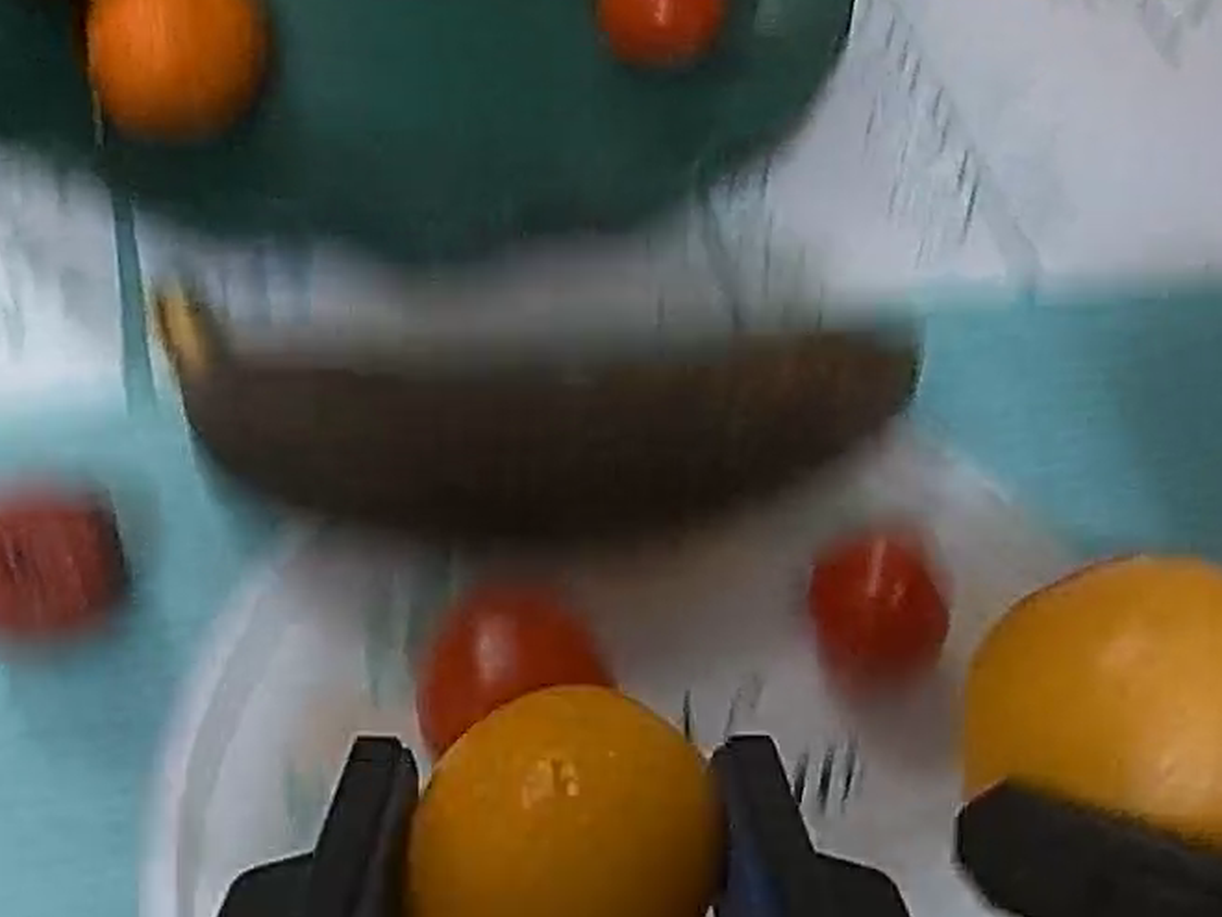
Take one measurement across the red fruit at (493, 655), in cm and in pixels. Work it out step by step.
Actual span ≈ 2.8 cm
Edge pixels: (417, 686), (581, 621)
Span in the image = sqrt((581 - 417)^2 + (686 - 621)^2) = 176 px
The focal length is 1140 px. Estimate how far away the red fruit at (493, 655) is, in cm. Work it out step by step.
Depth = focal length * actual span / span in the image = 1140 * 2.8 / 176 = 18.1 cm
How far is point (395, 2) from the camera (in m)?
0.262
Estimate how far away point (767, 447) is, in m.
0.200
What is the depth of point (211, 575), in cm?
20.3
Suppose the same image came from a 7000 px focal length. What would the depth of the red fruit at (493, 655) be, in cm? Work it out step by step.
Depth = focal length * actual span / span in the image = 7000 * 2.8 / 176 = 111.4 cm
